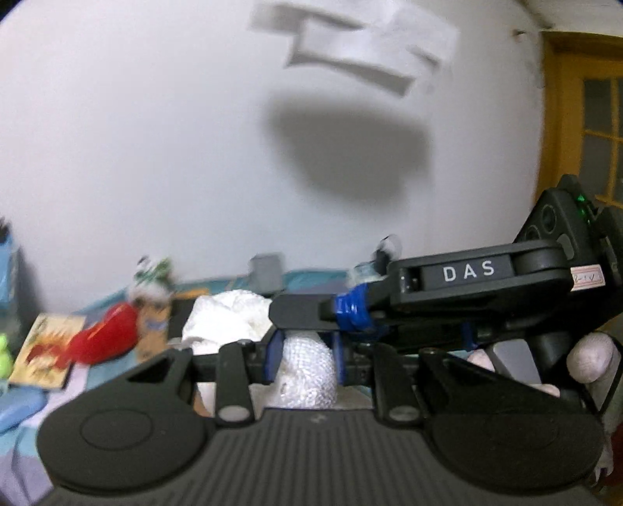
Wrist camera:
the grey box at (267,271) observed depth (mm): 613
range to pixel (266,85) (mm): 555
depth to the red plush toy at (105,339) (mm): 396
the green-white soft toy at (152,276) camera range (mm): 550
depth reading for pixel (377,32) (mm): 388
d(the green-white soft toy at (152,276), the grey box at (267,271)) (mm): 258
real distance the white wall at (156,156) to pixel (266,85) (mm): 285
pixel (382,206) to pixel (377,32) dist (mm): 498
